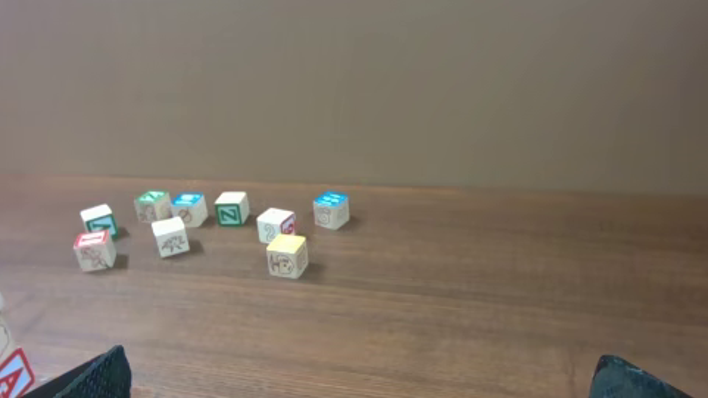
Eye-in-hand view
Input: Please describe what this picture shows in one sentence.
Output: The picture shows several toy blocks decorated with letters and pictures, scattered mostly on the left side of a brown wooden surface in front of a plain wall, with dark gripper tips visible at the lower edges.
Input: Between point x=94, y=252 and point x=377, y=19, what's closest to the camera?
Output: point x=94, y=252
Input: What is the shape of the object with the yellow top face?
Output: A cube
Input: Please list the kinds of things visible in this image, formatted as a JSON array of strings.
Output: ["toy blocks", "wooden surface", "plain wall", "gripper fingers"]
